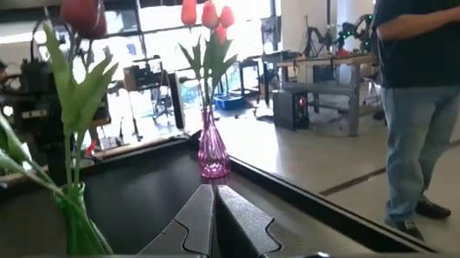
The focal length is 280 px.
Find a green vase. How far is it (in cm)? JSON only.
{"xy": [86, 241], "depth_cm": 31.9}
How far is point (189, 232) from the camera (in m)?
0.068
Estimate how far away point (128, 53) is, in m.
4.611
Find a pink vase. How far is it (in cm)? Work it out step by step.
Location: (214, 159)
Opposite edges: (204, 107), (217, 178)
Span in the image = √((217 - 204)² + (178 - 107)²) = 72 px
Physical span ≈ 14.9 cm
Distance from the camera = focal length · physical span / span in the image = 280 · 14.9 / 72 = 57.9 cm
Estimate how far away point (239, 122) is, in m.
4.334
